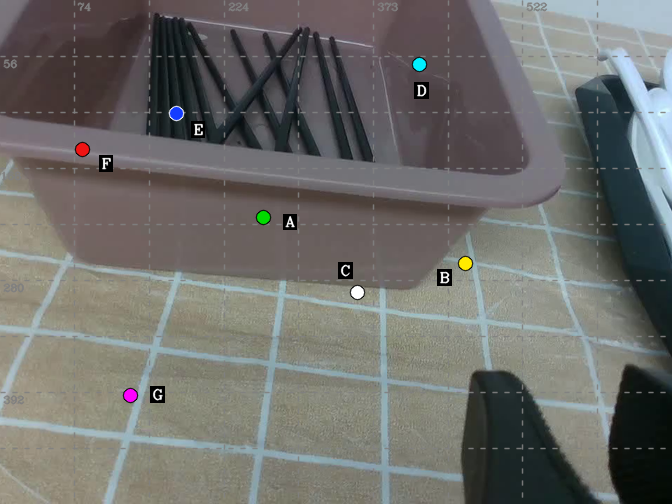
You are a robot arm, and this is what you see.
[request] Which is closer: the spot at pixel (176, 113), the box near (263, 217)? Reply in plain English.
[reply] Measured from the camera, the closer of the spot at pixel (176, 113) and the box near (263, 217) is the box near (263, 217).
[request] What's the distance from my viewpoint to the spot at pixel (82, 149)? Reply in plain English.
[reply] The distance from the camera to the spot at pixel (82, 149) is 20.1cm.
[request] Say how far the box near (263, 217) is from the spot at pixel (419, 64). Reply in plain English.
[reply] Between the box near (263, 217) and the spot at pixel (419, 64), the distance is 20.1cm.
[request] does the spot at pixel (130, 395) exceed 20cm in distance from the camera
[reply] Yes.
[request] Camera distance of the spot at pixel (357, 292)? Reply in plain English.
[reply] From the lens, the spot at pixel (357, 292) is about 30.5cm away.
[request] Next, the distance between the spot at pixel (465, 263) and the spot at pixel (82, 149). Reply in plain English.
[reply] A string stretched from the spot at pixel (465, 263) to the spot at pixel (82, 149) would measure 20.6cm.
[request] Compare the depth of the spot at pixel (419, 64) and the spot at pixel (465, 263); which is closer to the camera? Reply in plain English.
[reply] The nearer to the camera, of the spot at pixel (419, 64) and the spot at pixel (465, 263), is the spot at pixel (465, 263).
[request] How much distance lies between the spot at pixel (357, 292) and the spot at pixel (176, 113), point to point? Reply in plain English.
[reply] The distance of the spot at pixel (357, 292) from the spot at pixel (176, 113) is about 15.5cm.
